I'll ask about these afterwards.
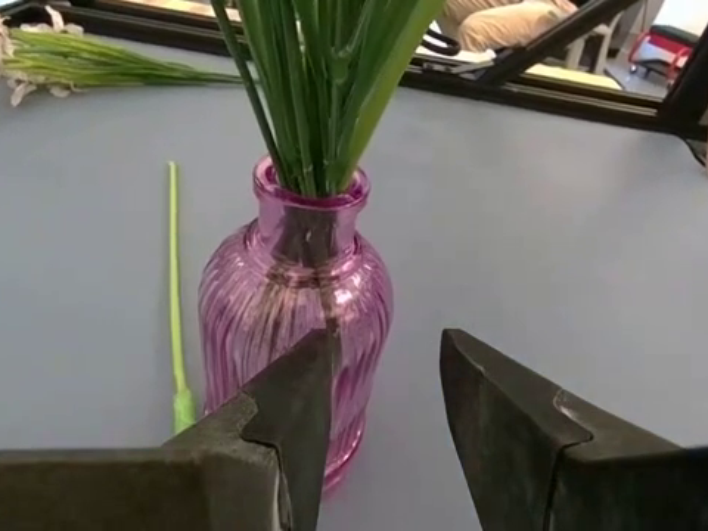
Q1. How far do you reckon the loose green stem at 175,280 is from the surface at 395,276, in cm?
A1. Around 12.9 cm.

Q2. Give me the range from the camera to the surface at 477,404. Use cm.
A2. Around 8.4 cm.

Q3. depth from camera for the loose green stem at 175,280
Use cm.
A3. Around 26.2 cm.

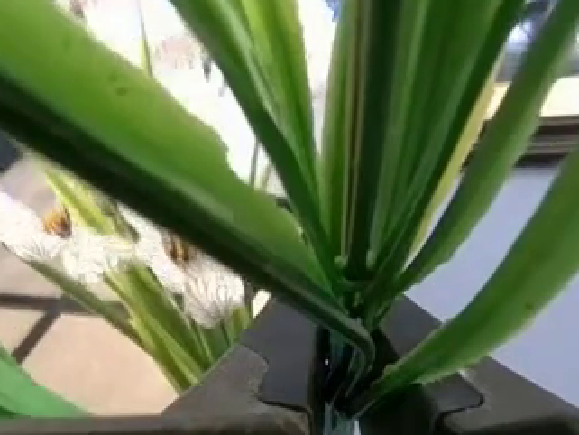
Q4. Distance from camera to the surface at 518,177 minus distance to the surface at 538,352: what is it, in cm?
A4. Around 15.6 cm.

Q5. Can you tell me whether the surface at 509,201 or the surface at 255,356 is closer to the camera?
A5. The surface at 255,356.

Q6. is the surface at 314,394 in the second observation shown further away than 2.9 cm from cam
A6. Yes.

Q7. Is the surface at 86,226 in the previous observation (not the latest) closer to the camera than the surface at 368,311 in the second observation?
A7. No.

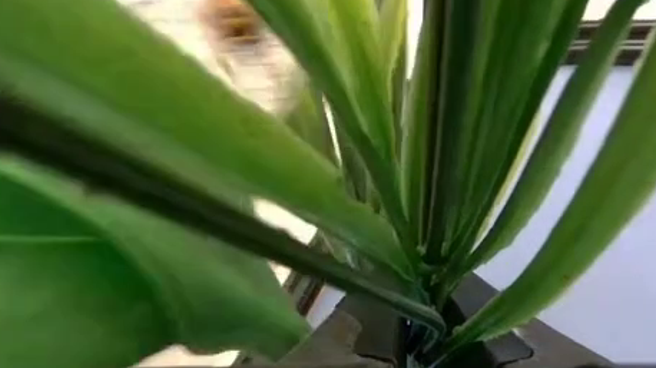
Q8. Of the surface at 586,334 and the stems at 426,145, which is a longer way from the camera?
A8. The surface at 586,334.

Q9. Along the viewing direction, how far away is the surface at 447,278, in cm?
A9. Around 8.6 cm.

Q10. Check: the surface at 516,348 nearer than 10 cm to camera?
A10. Yes.

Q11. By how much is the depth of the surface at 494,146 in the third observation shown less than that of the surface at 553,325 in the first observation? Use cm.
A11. 20.7 cm.

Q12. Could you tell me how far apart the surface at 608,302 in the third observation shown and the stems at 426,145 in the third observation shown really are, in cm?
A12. Around 26.6 cm.

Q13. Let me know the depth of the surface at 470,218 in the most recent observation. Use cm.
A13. Around 8.6 cm.

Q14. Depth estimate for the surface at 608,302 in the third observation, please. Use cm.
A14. Around 27.7 cm.

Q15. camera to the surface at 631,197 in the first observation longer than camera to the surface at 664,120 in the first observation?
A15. No.

